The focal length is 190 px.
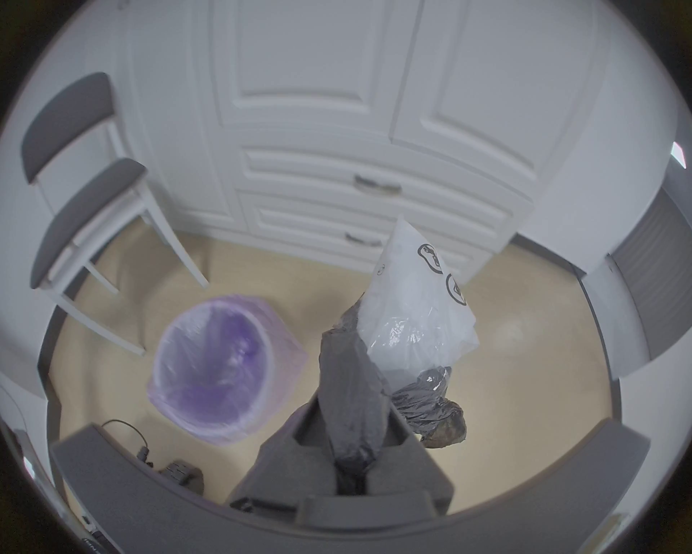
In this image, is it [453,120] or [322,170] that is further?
[322,170]

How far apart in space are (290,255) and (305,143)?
0.42 metres

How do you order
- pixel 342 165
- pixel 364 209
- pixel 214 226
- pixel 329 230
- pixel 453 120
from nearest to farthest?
pixel 453 120 → pixel 342 165 → pixel 364 209 → pixel 329 230 → pixel 214 226

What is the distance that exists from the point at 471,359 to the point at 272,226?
0.81 m

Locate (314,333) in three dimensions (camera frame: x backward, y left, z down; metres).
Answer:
(-0.541, 0.093, 0.167)

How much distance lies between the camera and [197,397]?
247 millimetres

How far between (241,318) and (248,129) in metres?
0.41

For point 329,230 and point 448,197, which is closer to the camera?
point 448,197

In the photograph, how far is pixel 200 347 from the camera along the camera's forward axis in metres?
0.29

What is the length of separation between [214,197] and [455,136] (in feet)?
2.22

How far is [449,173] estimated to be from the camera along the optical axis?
334 millimetres

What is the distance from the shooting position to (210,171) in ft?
1.39

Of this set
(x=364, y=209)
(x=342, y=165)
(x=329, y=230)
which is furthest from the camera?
(x=329, y=230)

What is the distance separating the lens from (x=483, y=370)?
517mm

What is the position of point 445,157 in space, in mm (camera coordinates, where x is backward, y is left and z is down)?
(-312, -202, -243)

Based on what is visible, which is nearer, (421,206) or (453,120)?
(453,120)

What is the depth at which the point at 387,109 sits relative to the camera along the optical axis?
0.27 metres

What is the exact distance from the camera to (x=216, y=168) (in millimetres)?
415

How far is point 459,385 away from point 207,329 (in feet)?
2.27

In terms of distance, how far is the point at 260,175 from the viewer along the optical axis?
0.42 meters

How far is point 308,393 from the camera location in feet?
1.46

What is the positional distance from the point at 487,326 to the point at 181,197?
1.26 m

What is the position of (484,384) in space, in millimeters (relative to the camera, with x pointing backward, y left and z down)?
(-489, -471, 362)
